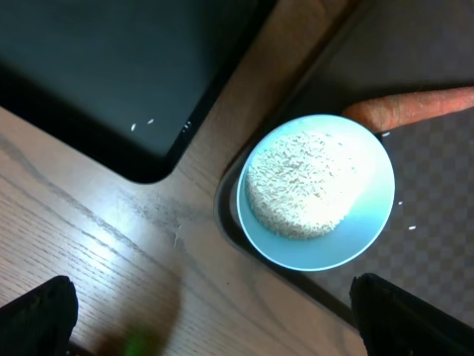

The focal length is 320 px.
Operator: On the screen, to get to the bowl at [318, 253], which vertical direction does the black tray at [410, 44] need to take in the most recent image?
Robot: down
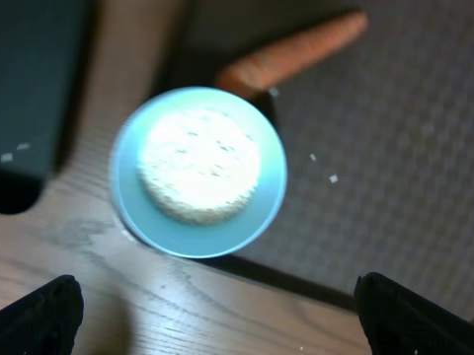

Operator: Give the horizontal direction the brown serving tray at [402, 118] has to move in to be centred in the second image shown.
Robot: left
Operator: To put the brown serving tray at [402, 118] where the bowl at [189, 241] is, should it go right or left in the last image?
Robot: left
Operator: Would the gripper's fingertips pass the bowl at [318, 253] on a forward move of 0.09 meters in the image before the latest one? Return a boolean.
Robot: false
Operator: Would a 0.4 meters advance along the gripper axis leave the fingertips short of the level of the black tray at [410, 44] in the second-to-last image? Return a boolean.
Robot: false
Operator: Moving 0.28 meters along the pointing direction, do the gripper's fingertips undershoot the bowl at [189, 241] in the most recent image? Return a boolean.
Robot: false
